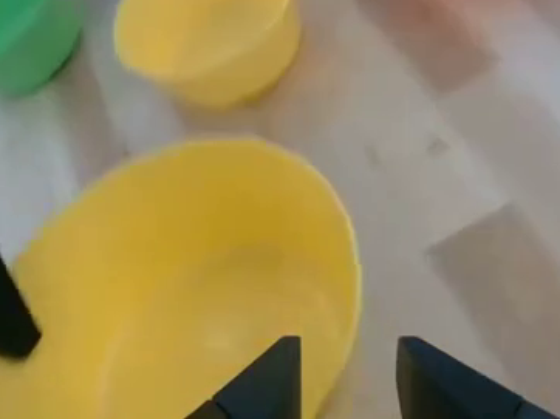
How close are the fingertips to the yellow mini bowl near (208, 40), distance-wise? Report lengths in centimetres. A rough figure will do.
My estimate: 31 cm.
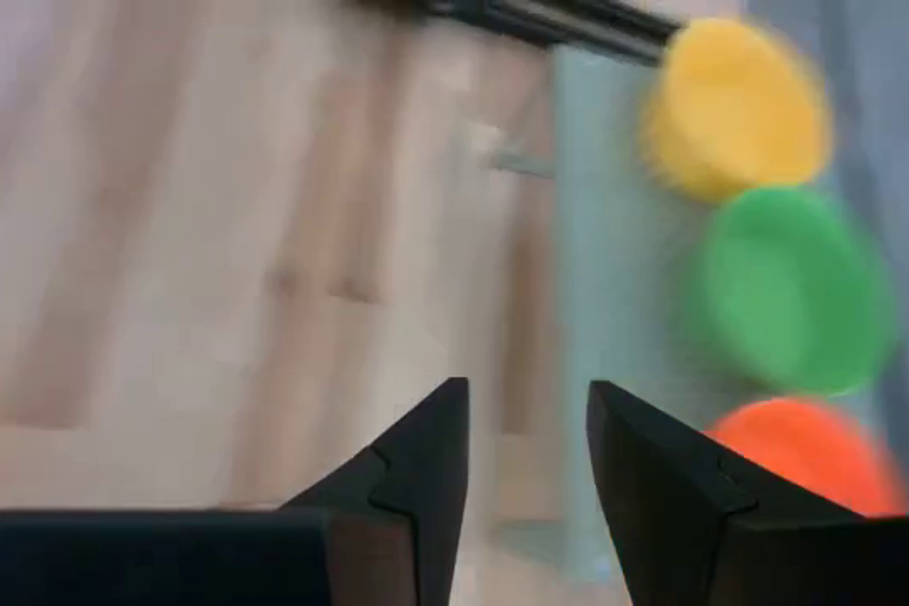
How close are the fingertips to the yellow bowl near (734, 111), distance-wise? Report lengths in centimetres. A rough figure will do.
My estimate: 28 cm.
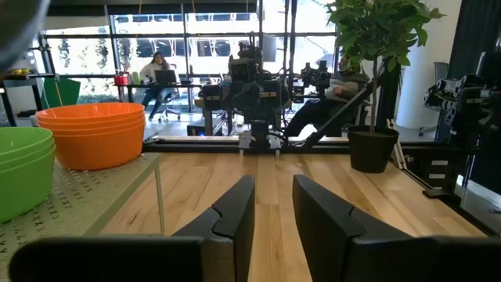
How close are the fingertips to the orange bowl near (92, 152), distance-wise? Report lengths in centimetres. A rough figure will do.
My estimate: 26 cm.
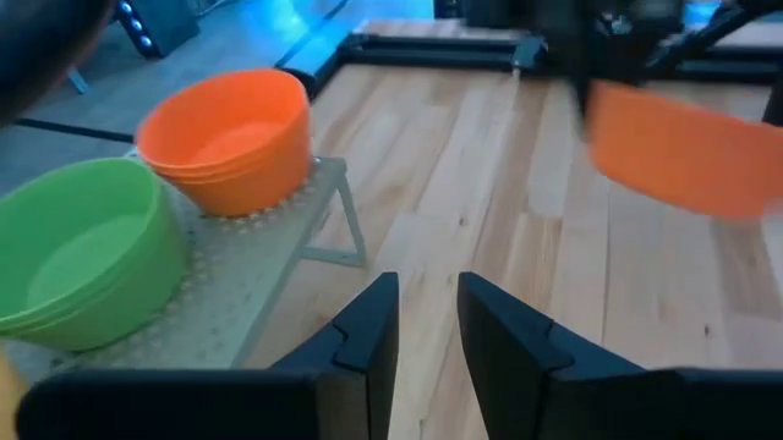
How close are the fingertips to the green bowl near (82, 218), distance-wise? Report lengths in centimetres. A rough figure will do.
My estimate: 28 cm.
